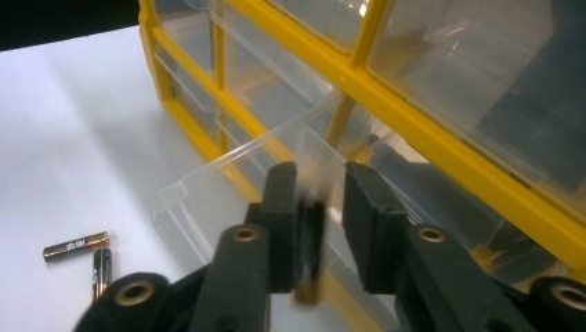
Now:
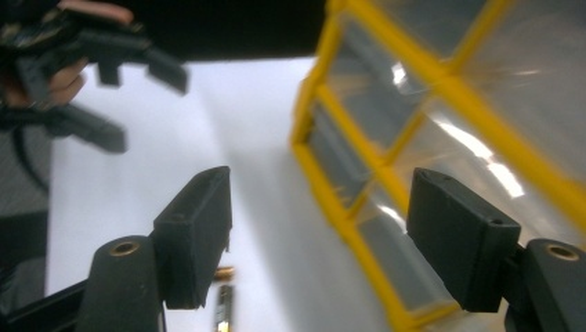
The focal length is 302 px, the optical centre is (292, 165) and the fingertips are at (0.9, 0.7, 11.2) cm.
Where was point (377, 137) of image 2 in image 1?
[207, 64]
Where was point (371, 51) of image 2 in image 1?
out of view
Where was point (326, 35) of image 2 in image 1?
out of view
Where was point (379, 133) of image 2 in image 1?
[207, 60]
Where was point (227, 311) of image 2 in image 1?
[103, 273]
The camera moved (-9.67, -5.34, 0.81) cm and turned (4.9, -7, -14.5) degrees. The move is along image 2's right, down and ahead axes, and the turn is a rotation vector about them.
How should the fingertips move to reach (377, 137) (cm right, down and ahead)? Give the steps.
In image 1: (207, 64)
Lens distortion: small
Without the rotation = (207, 64) rotated by (-4.9, 7, 14.5) degrees = (270, 81)
Shift in x = 270 - 377 = -107 px
Pixels from centre = 270 - 292 = -22 px
Depth = (focal length * move right - pixels from centre * move ahead) / shift = (302 * (-9.67) - (-22) * 0.81) / (-107) = (-2920.34 - (-17.82)) / (-107) = -2902.52 / (-107) = 27.1 cm
Right of the camera = (x - centre x) * depth / focal length = (377 - 292) * 27.1 / 302 = 7.6 cm
Down from the camera = (y - centre y) * depth / focal length = (137 - 165) * 27.1 / 302 = -2.5 cm
From the fingertips = (right, down, depth) - fingertips = (7.6, -2.5, 27.1) - (0.9, 0.7, 11.2) = (6.7, -3.2, 15.9) cm
Between the fingers? no
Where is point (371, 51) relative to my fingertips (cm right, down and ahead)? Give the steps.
In image 1: out of view, so can't triangulate
Depth: about 24.4 cm
Right of the camera = (x - centre x) * depth / focal length = (371 - 292) * 24.4 / 302 = 6.4 cm
Down from the camera = (y - centre y) * depth / focal length = (51 - 165) * 24.4 / 302 = -9.2 cm
From the fingertips = (right, down, depth) - fingertips = (6.4, -9.2, 24.4) - (0.9, 0.7, 11.2) = (5.5, -9.9, 13.2) cm
Between the fingers? no
